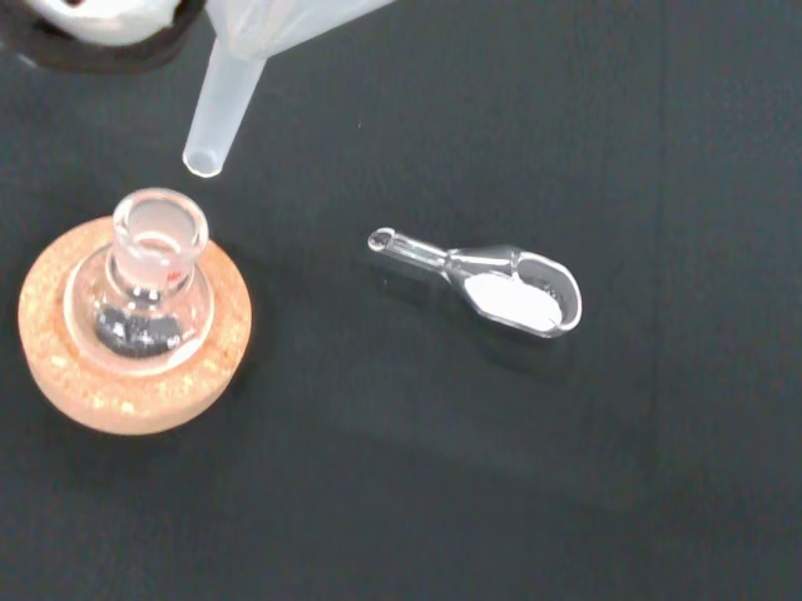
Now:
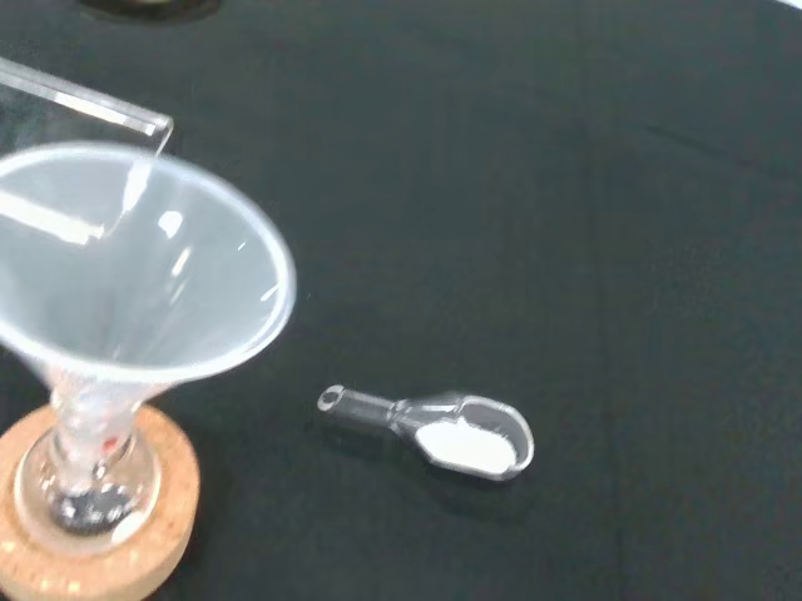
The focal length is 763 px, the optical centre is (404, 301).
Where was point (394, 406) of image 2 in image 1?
[446, 255]
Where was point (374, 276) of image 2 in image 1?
[431, 109]
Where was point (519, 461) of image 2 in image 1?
[566, 320]
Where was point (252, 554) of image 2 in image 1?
[297, 386]
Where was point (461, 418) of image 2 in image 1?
[515, 275]
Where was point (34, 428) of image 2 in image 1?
[81, 244]
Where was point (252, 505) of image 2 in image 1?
[298, 339]
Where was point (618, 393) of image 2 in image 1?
[670, 259]
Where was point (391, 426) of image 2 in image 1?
[440, 274]
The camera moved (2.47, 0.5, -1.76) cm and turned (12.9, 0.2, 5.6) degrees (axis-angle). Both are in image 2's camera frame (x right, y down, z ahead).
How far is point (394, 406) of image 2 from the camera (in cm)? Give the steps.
In image 1: (446, 255)
Lens distortion: small
Corrected for the turn = (446, 255) rotated by (-12.9, -0.2, -5.6) degrees = (448, 424)
Parallax in x = 448 − 394 = 54 px
Pixels from centre = 448 − 404 = 44 px
Depth = (focal length × move right − pixels from centre × move ahead) / parallax = (763 × 2.47 − 44 × (-1.76)) / 54 = (1884.61 − (-77.44)) / 54 = 1962.05 / 54 = 36.3 cm
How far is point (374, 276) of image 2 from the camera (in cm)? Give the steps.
In image 1: (431, 109)
Lens distortion: small
Corrected for the turn = (431, 109) rotated by (-12.9, -0.2, -5.6) degrees = (418, 283)
Parallax in x = 418 − 374 = 44 px
Pixels from centre = 418 − 404 = 14 px
Depth = (focal length × move right − pixels from centre × move ahead) / parallax = (763 × 2.47 − 14 × (-1.76)) / 44 = (1884.61 − (-24.64)) / 44 = 1909.25 / 44 = 43.4 cm
